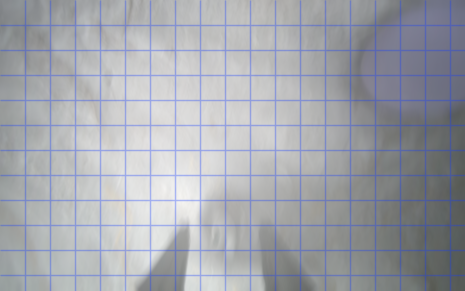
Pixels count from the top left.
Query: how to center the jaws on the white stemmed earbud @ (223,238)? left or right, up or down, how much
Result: 0.1 cm to the right; 0.7 cm down.
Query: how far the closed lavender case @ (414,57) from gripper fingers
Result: 12.6 cm.
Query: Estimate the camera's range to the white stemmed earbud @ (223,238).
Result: 9.9 cm.
